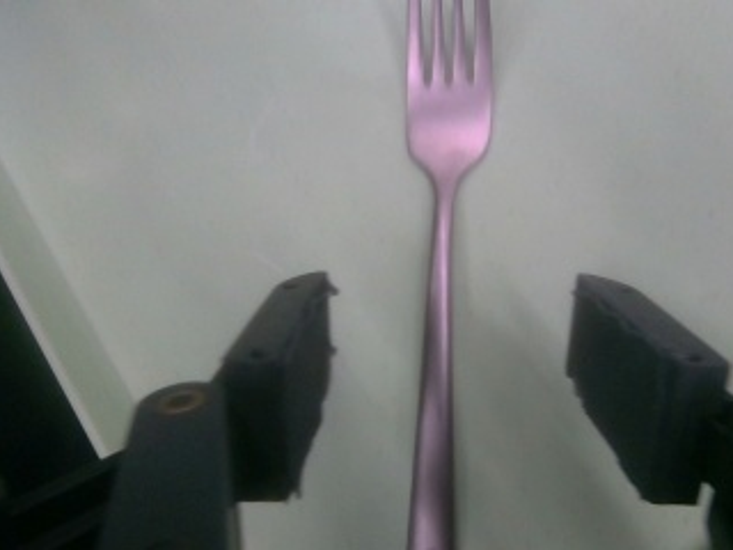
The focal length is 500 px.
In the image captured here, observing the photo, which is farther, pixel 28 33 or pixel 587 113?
pixel 28 33

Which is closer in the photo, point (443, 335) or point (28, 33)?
point (443, 335)

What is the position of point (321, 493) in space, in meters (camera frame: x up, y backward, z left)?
(-0.058, -0.133, 0.012)

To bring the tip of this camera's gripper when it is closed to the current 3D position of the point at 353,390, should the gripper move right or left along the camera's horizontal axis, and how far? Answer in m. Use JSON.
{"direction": "left", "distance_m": 0.021}

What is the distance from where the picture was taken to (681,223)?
11.9 centimetres

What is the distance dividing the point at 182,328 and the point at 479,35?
0.120 meters

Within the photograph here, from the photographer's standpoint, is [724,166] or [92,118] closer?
[724,166]

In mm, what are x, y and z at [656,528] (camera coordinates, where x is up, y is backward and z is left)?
(-60, -112, -68)

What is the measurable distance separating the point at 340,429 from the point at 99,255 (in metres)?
0.092

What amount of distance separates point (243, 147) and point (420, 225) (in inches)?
2.34

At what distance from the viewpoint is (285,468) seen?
0.231ft

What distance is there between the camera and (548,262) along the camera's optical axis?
12.6cm

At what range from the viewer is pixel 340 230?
142mm

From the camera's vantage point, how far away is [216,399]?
6.7 cm

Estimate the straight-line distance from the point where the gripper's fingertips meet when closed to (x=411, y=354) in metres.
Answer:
0.026

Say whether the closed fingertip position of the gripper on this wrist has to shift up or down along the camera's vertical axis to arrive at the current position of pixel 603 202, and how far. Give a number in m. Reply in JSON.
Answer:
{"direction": "up", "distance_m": 0.025}

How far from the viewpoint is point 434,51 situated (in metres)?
0.142

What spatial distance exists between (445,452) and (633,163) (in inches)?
3.51

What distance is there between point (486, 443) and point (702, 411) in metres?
0.066

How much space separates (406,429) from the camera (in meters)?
0.130

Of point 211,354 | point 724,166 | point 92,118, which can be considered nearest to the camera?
point 724,166

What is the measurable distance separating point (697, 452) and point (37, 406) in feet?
0.563

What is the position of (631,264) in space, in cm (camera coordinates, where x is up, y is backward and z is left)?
(0.3, -12.1, -6.7)

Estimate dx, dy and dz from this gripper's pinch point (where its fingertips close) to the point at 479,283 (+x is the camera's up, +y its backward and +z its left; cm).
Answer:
(0.4, -1.9, -1.3)

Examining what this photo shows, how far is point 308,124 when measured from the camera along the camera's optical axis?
5.86 inches

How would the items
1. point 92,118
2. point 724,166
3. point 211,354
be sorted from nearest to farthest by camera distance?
point 724,166, point 211,354, point 92,118

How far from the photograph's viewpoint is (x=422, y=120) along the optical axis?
0.458ft
